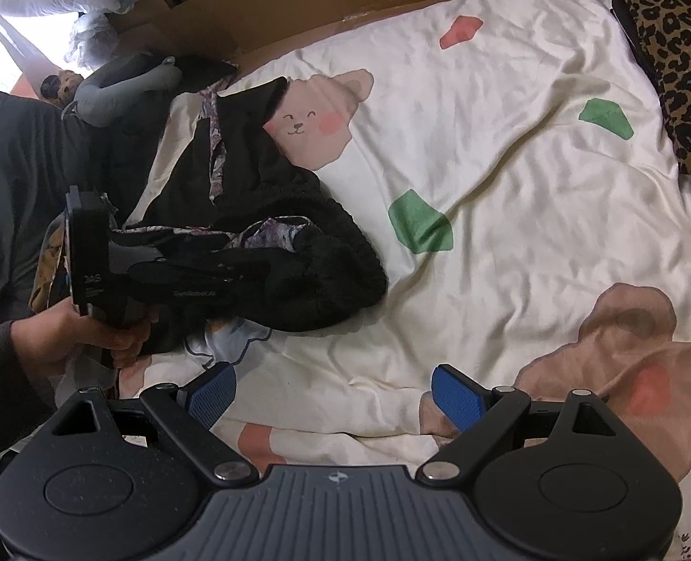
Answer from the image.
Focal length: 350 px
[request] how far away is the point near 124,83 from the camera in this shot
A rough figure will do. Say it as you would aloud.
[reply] fifty-six centimetres
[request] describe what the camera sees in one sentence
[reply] A black gripper is over a white sheet printed with cartoon bears and green and red patches, with a dark crumpled garment on it and a hand holding a black device at the left.
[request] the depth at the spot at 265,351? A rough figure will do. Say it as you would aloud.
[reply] thirty-three centimetres
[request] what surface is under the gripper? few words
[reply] A white bear-print sheet
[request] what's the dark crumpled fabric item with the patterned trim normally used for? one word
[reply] Wearing
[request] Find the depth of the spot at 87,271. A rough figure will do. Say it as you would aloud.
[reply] twenty centimetres
